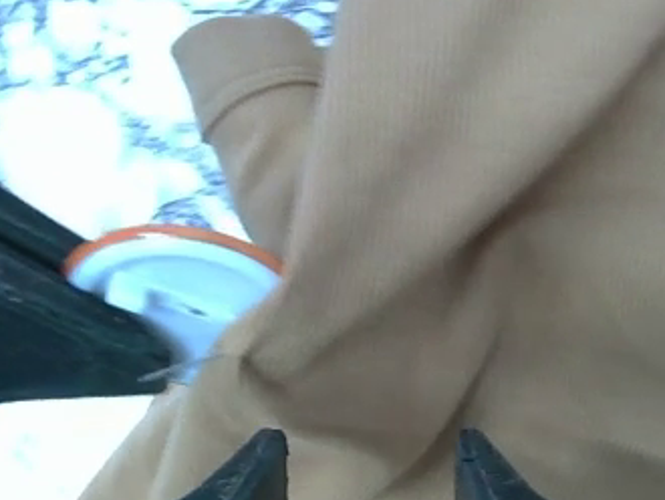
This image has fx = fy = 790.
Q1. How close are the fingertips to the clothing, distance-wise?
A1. approximately 8.2 cm

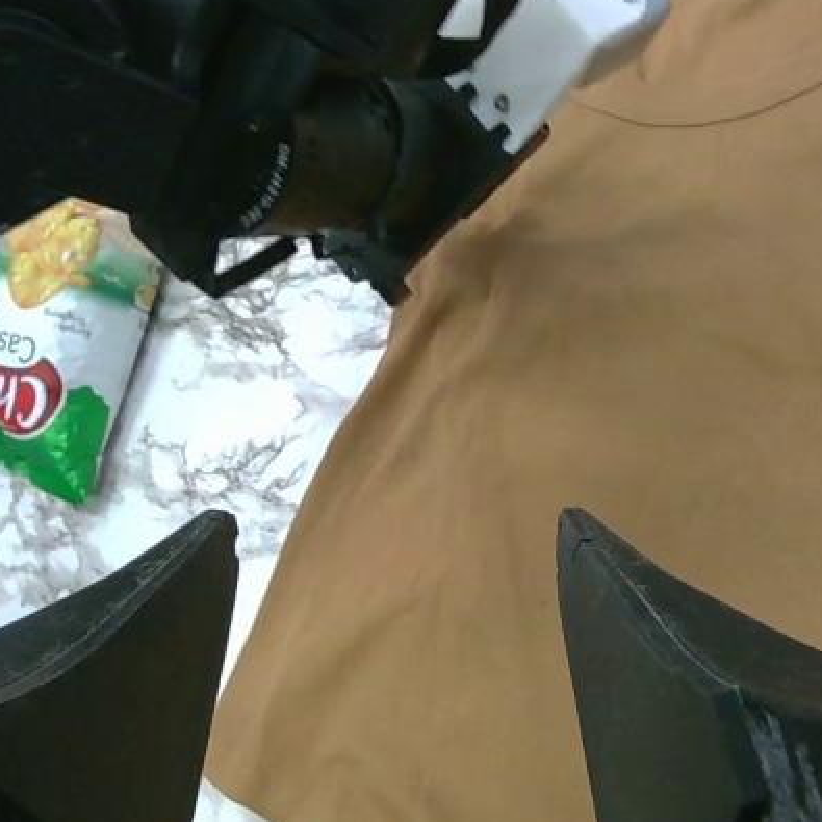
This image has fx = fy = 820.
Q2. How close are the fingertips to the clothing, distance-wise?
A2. approximately 25.5 cm

